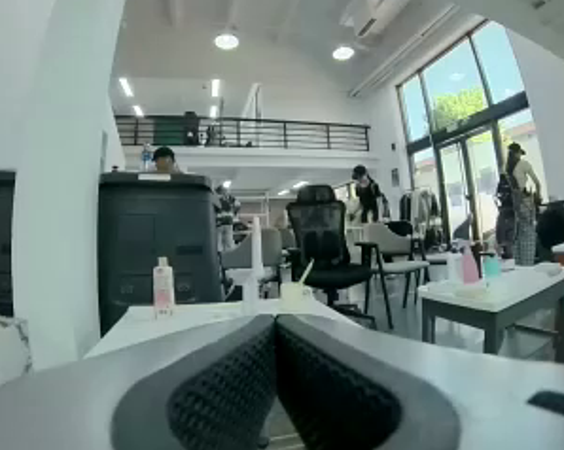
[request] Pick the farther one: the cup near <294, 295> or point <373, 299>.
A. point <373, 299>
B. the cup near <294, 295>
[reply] A
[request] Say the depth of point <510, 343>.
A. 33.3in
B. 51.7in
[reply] B
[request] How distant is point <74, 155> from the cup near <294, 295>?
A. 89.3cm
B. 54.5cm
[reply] A
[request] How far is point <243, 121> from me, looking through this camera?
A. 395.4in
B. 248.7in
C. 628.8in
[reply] B
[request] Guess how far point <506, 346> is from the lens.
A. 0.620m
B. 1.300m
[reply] B
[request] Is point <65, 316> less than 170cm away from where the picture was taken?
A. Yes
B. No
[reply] A
